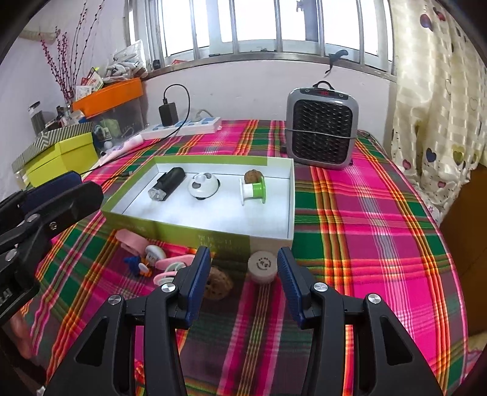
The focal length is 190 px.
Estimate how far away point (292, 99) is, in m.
0.24
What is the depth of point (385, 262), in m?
0.15
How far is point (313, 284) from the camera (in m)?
0.08
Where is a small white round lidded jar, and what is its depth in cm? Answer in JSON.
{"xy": [262, 270], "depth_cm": 15.1}
